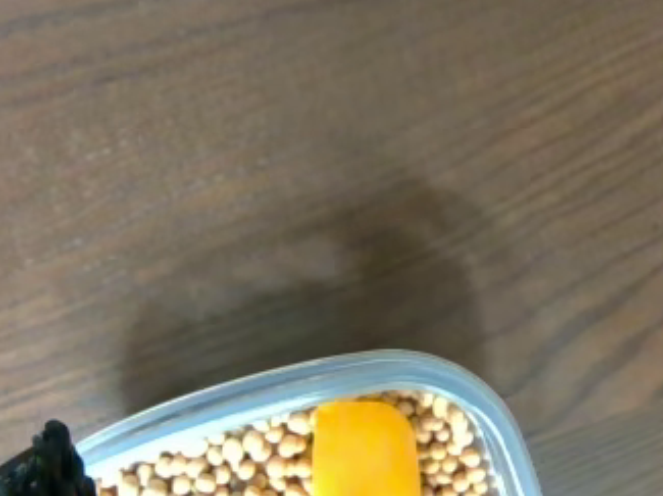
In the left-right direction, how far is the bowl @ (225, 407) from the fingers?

0.052 metres left, approximately.

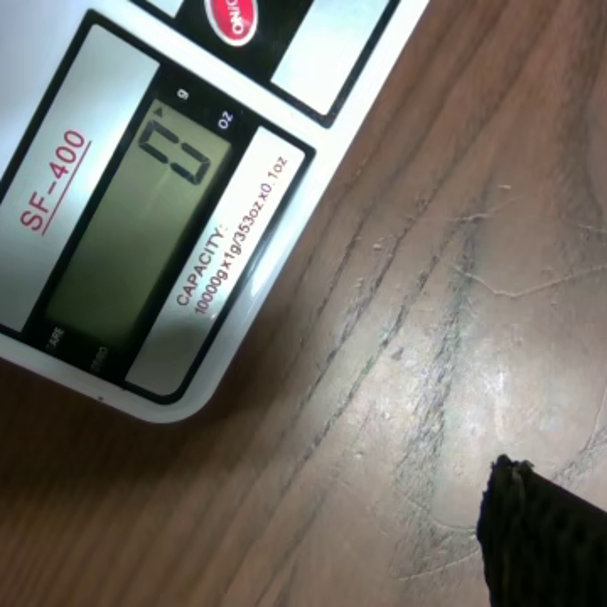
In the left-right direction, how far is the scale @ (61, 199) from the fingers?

0.035 metres left, approximately.

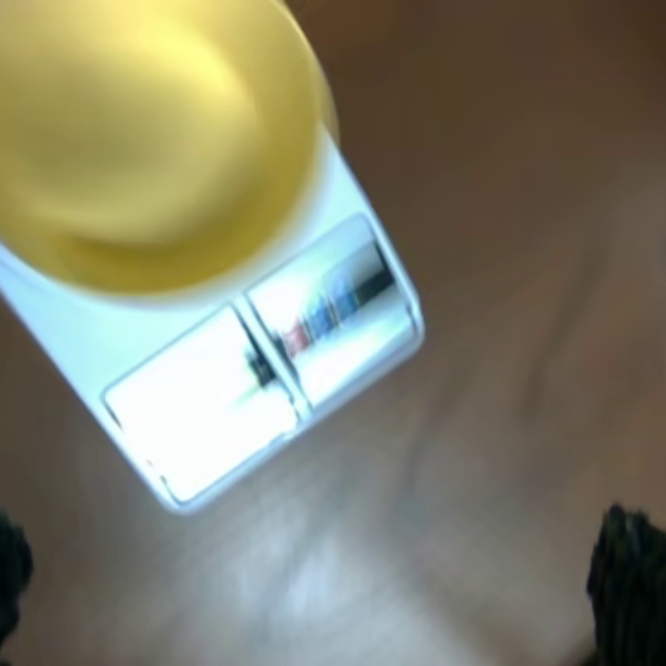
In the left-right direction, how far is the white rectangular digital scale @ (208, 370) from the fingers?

0.047 metres left, approximately.

